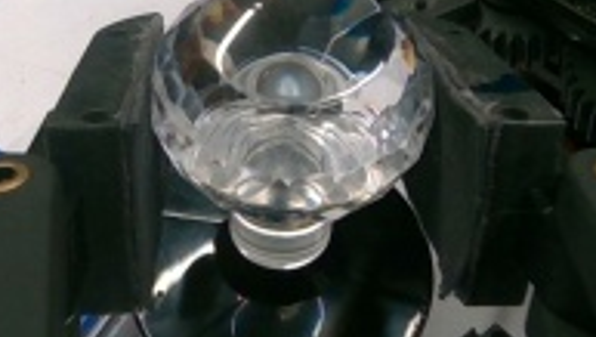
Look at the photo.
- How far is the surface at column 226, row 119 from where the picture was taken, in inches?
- 3.3 in.
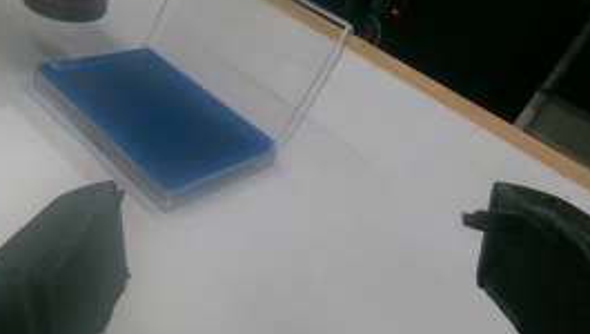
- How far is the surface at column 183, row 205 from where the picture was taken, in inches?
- 10.0 in.
